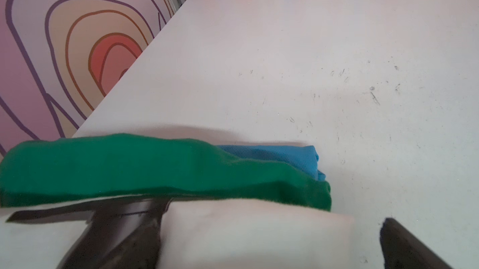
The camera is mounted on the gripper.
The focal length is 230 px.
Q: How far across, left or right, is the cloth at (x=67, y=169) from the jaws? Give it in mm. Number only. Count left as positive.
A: 125
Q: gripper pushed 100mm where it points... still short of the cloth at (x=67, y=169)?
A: No
